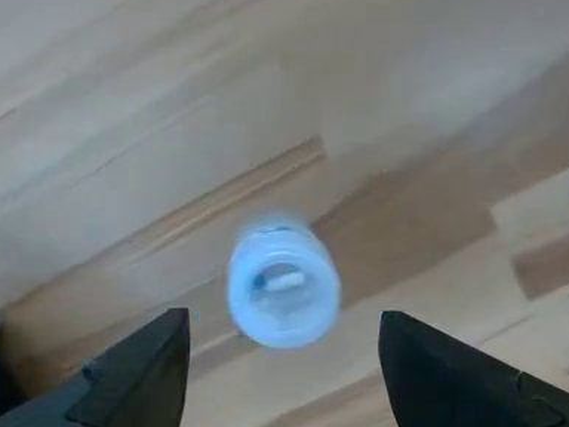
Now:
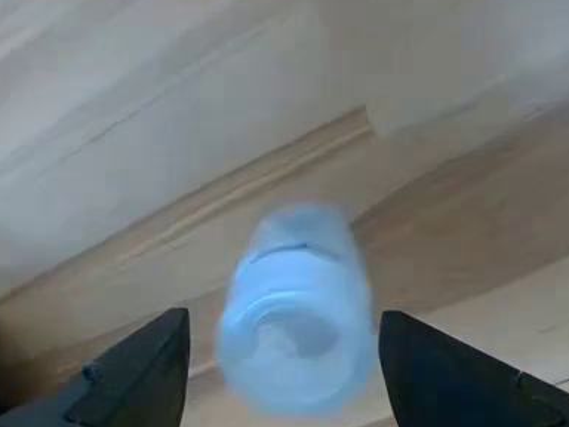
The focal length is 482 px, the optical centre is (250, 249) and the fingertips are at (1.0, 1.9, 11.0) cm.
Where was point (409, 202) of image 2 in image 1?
[352, 208]
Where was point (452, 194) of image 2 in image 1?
[383, 201]
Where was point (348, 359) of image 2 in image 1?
[321, 319]
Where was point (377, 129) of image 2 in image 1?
[328, 153]
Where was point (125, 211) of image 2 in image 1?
[127, 223]
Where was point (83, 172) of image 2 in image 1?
[93, 192]
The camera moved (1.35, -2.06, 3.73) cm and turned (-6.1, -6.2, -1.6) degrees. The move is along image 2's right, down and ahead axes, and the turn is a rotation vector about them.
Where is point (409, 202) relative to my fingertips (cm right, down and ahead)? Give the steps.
Same point in image 1: (352, 208)
Lens distortion: small
Without the rotation = (352, 208) rotated by (6.1, 6.2, 1.6) degrees = (412, 157)
Shift in y = 157 - 202 = -45 px
Pixels from centre = 157 - 249 = -92 px
Depth = (focal length * move down - pixels from centre * move ahead) / shift = (482 * (-2.06) - (-92) * 3.73) / (-45) = (-992.92 - (-343.16)) / (-45) = -649.76 / (-45) = 14.4 cm
Right of the camera = (x - centre x) * depth / focal length = (409 - 250) * 14.4 / 482 = 4.8 cm
Down from the camera = (y - centre y) * depth / focal length = (202 - 249) * 14.4 / 482 = -1.4 cm
Offset = (right, down, depth) - fingertips = (4.8, -1.4, 14.4) - (1.0, 1.9, 11.0) = (3.8, -3.3, 3.4) cm
Between the fingers? no
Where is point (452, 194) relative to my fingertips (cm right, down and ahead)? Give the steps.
Same point in image 1: (383, 201)
Lens distortion: small
Without the rotation = (383, 201) rotated by (6.1, 6.2, 1.6) degrees = (446, 150)
Shift in y = 150 - 194 = -44 px
Pixels from centre = 150 - 249 = -99 px
Depth = (focal length * move down - pixels from centre * move ahead) / shift = (482 * (-2.06) - (-99) * 3.73) / (-44) = (-992.92 - (-369.27)) / (-44) = -623.65 / (-44) = 14.2 cm
Right of the camera = (x - centre x) * depth / focal length = (452 - 250) * 14.2 / 482 = 6.0 cm
Down from the camera = (y - centre y) * depth / focal length = (194 - 249) * 14.2 / 482 = -1.6 cm
Offset = (right, down, depth) - fingertips = (6.0, -1.6, 14.2) - (1.0, 1.9, 11.0) = (5.0, -3.5, 3.2) cm
Between the fingers? no
